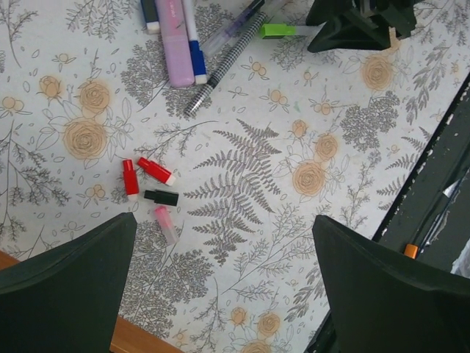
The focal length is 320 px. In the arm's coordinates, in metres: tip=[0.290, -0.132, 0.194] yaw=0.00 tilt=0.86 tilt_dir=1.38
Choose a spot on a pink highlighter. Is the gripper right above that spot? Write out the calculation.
Pink highlighter: at (175, 40)
Going straight down, the gripper lands at: (188, 191)
Gap right in the picture ≈ -0.015 m
Gap up in the picture ≈ 0.144 m
Picture right, in the arm's axes = (cos(yaw), sin(yaw)) = (cos(0.00), sin(0.00)) = (1.000, 0.000)
Picture up, in the arm's axes = (-sin(yaw), cos(yaw)) = (0.000, 1.000)
Move = gap right × picture right + gap up × picture up = -0.015 × (1.000, 0.000) + 0.144 × (0.000, 1.000) = (-0.015, 0.144) m
New position = tip + move = (0.290, -0.132) + (-0.015, 0.144) = (0.275, 0.012) m
Length of the move = √((-0.015)² + 0.144²) = 0.145 m
Lined up (within 0.02 m)? 0.145 ≥ 0.02, so no
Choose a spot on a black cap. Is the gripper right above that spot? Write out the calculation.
Black cap: at (164, 198)
Going straight down, the gripper lands at: (188, 191)
Gap right in the picture ≈ -0.024 m
Gap up in the picture ≈ -0.006 m
Picture right, in the arm's axes = (cos(yaw), sin(yaw)) = (cos(0.00), sin(0.00)) = (1.000, 0.000)
Picture up, in the arm's axes = (-sin(yaw), cos(yaw)) = (0.000, 1.000)
Move = gap right × picture right + gap up × picture up = -0.024 × (1.000, 0.000) + (-0.006) × (0.000, 1.000) = (-0.024, -0.006) m
New position = tip + move = (0.290, -0.132) + (-0.024, -0.006) = (0.266, -0.138) m
Length of the move = √((-0.024)² + (-0.006)²) = 0.025 m
Lined up (within 0.02 m)? 0.025 ≥ 0.02, so no
